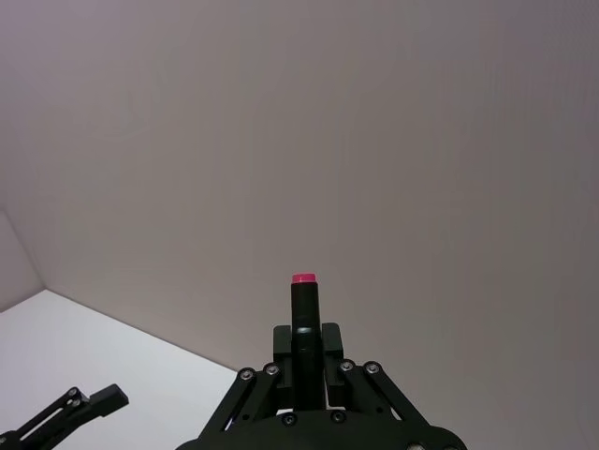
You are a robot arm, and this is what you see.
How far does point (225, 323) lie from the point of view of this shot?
around 47.3 centimeters
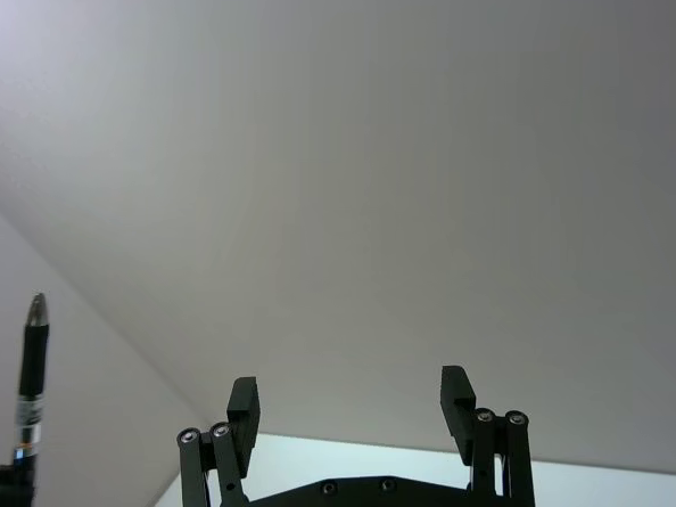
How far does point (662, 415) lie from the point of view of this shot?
around 36.5 centimeters
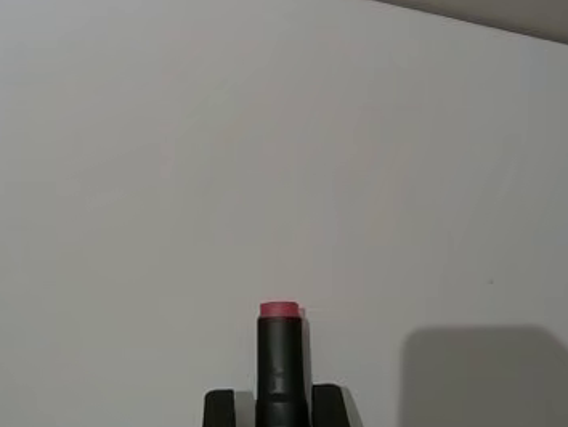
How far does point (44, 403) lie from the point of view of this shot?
around 19.7 centimeters
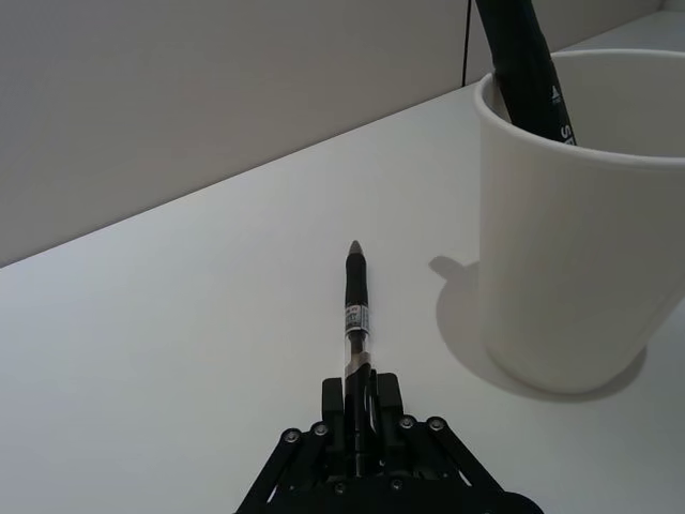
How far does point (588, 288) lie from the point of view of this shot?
around 13.1 centimeters
